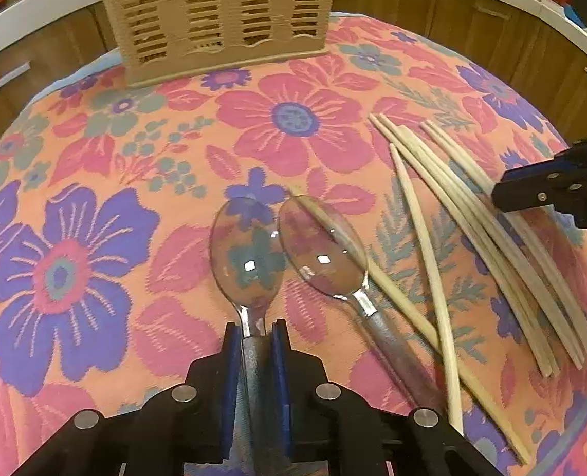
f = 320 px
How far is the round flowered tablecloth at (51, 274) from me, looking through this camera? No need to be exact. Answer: 0.13 m.
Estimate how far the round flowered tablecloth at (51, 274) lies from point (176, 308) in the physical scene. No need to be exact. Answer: It's about 0.08 m.
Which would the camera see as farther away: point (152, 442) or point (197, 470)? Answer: Point (197, 470) is farther.
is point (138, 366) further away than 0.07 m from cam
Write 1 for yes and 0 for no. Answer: 1
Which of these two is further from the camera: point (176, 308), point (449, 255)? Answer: Point (449, 255), it's more distant.
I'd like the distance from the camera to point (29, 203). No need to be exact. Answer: The camera is 0.16 m from point (29, 203).
